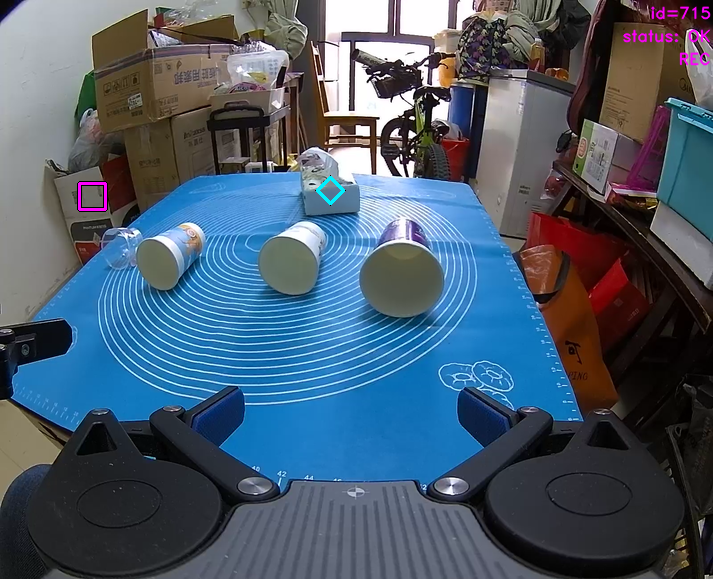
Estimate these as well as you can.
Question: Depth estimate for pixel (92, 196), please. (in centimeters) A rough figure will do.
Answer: Estimated at 86 centimeters.

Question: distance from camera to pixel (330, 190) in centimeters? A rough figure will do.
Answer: Close to 49 centimeters.

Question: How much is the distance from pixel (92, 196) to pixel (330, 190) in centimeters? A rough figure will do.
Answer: My estimate is 99 centimeters.

